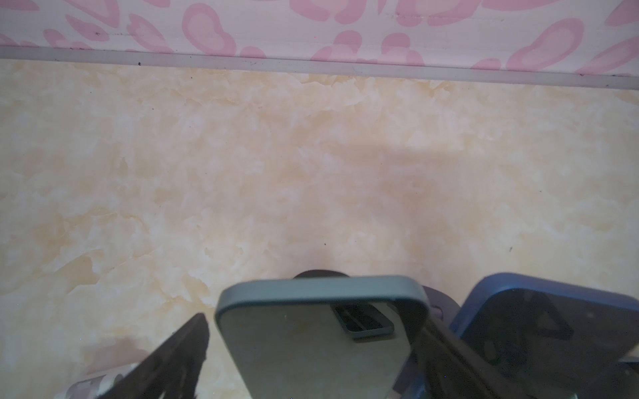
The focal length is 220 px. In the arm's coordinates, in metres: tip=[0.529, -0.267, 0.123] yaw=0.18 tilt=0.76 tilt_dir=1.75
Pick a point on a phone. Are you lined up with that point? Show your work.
Phone: at (311, 345)
Where the gripper would land if lowered straight down: (309, 328)
Gap right in the image ≈ 0.000 m
Gap up in the image ≈ -0.003 m
Image right, in the arm's axes = (cos(yaw), sin(yaw)) = (cos(0.18), sin(0.18)) = (0.984, 0.179)
Image up, in the arm's axes = (-sin(yaw), cos(yaw)) = (-0.179, 0.984)
Move = gap right × image right + gap up × image up = 0.000 × (0.984, 0.179) + (-0.003) × (-0.179, 0.984) = (0.001, -0.003) m
Goal = tip + move = (0.529, -0.267) + (0.001, -0.003) = (0.530, -0.270) m
Distance to move = √(0.001² + (-0.003)²) = 0.003 m
Lined up (within 0.02 m)? 0.003 < 0.02, so yes
